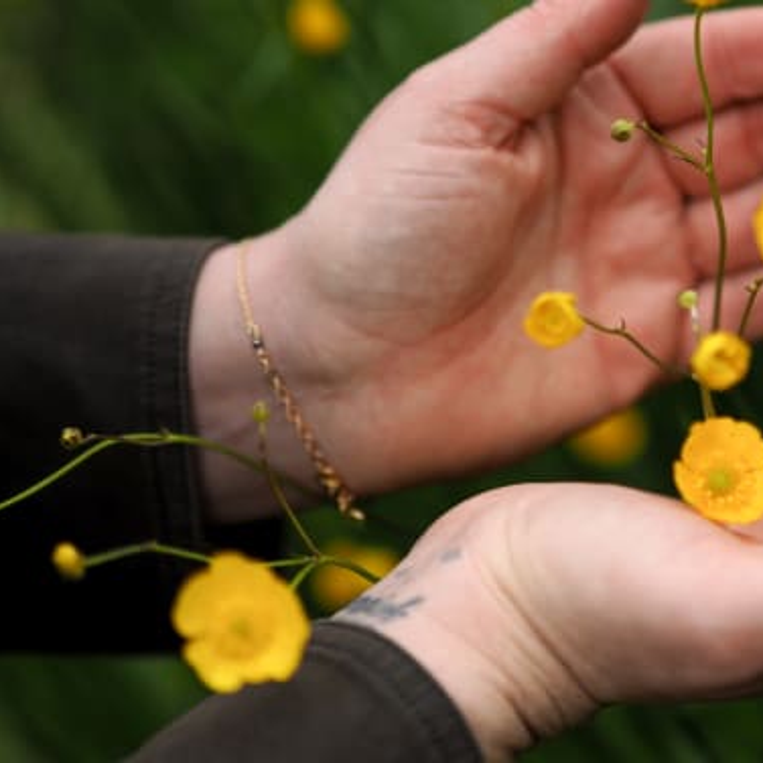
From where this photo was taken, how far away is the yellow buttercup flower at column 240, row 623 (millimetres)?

The depth is 312 mm.

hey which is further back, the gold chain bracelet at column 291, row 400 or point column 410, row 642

The gold chain bracelet at column 291, row 400 is further away.

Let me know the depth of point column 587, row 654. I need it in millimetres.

I'd say 325 mm.

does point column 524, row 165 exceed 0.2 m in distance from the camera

yes

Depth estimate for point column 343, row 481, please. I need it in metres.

The camera is 0.422 m from point column 343, row 481.

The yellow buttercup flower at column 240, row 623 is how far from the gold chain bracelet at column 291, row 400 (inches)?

The distance is about 4.4 in.

